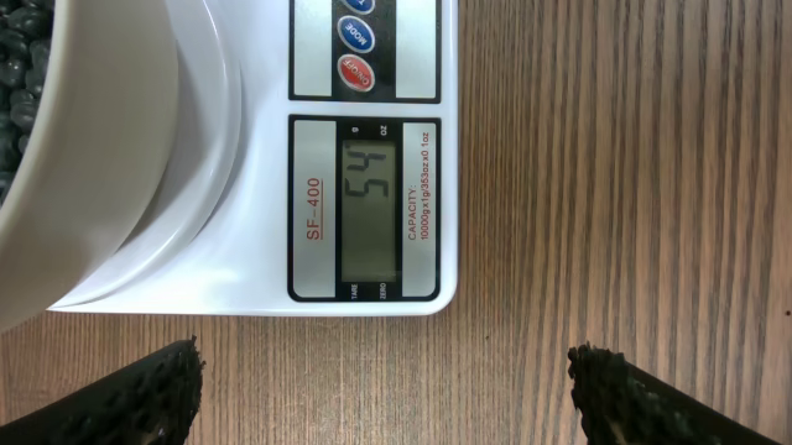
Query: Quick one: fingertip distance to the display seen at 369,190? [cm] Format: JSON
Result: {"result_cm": 7.0}
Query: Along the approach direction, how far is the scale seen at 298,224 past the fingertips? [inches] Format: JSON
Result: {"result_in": 2.4}
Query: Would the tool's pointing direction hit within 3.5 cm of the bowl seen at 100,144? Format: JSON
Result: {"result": false}
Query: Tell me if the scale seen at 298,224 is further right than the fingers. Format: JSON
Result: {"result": false}
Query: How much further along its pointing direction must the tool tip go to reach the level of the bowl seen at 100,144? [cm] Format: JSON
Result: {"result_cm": 0.7}
